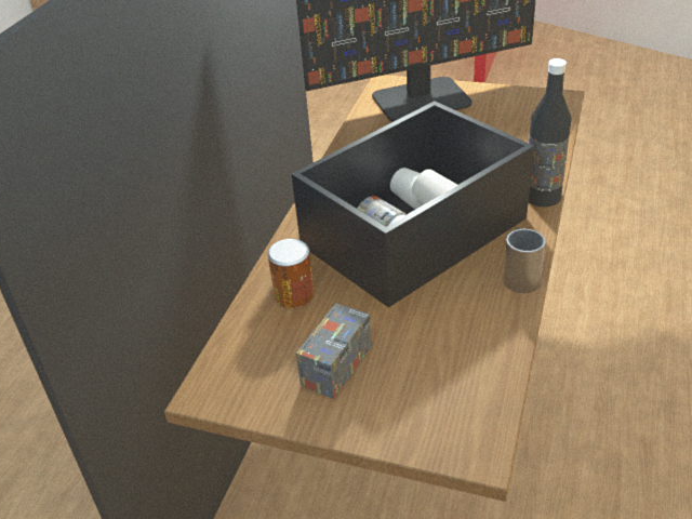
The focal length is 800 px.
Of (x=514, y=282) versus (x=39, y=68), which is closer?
(x=39, y=68)

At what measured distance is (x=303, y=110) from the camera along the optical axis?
90.00 inches

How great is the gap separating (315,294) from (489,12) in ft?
2.944

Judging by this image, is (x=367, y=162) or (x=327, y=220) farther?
(x=367, y=162)

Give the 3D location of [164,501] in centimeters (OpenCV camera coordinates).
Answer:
(-41.0, 54.8, 180.4)

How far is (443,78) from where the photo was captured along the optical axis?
2.102 metres

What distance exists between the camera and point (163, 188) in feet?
5.227

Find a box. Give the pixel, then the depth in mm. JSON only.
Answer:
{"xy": [334, 350], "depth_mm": 1263}

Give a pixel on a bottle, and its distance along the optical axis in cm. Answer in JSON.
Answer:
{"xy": [549, 140], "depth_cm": 155.5}

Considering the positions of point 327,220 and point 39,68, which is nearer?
point 39,68

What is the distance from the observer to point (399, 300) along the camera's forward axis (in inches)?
57.45

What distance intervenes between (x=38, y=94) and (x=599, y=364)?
183.3 cm

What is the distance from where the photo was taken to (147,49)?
1.462 meters

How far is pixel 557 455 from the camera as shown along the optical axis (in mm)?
2189

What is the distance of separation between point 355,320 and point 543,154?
549mm

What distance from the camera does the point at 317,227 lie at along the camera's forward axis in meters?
1.517

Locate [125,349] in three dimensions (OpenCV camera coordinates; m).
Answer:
(-0.427, 0.175, 1.545)

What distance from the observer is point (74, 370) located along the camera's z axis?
1.387m

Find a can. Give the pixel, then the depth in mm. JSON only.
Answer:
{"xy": [291, 273], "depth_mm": 1403}

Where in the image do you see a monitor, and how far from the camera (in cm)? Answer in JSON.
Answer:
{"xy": [406, 43], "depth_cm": 192.4}

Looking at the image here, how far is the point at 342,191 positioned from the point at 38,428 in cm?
135.1
